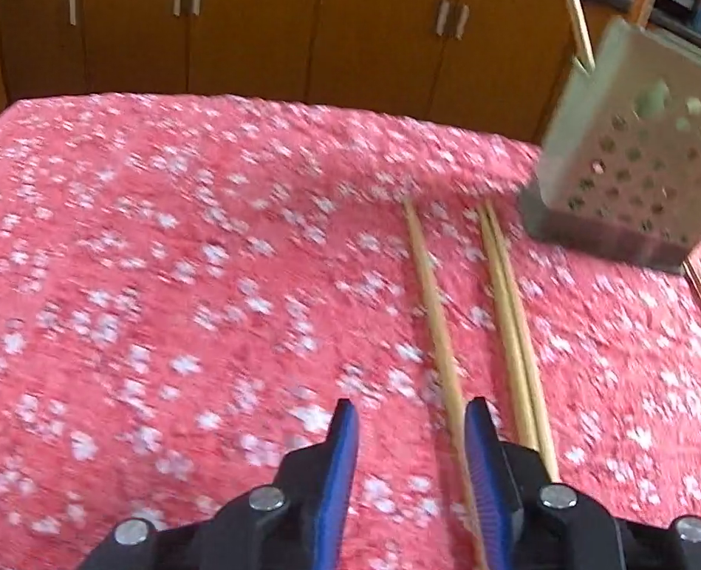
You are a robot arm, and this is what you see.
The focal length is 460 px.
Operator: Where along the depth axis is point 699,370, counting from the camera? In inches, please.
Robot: approximately 7.7 in
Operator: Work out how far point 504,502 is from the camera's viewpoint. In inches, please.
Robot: approximately 2.8 in
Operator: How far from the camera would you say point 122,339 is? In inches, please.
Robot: approximately 6.9 in
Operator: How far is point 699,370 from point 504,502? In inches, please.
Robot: approximately 8.2 in
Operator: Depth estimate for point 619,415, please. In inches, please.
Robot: approximately 6.8 in
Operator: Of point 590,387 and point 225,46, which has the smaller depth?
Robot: point 590,387
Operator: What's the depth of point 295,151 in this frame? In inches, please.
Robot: approximately 11.3 in
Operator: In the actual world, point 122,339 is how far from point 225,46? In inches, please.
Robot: approximately 48.7 in
